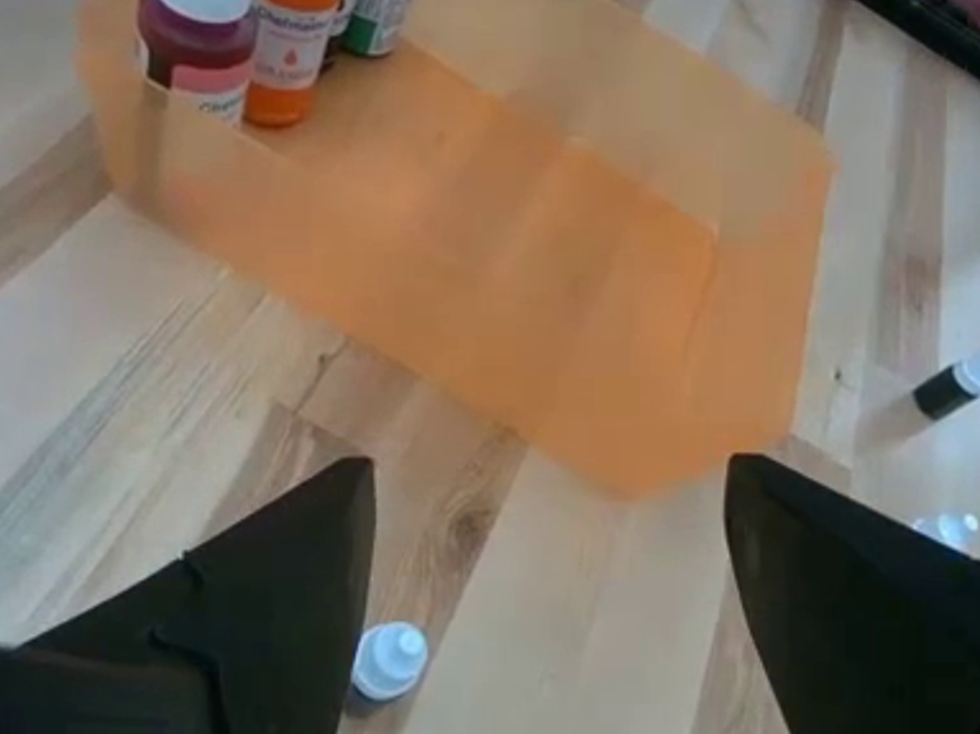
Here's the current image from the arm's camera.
- left/right shift for the small bottle near <195, 21>: Left by 9.3cm
- TCP vertical move in camera frame for the small bottle near <195, 21>: Up
- measured depth of the small bottle near <195, 21>: 23.6cm
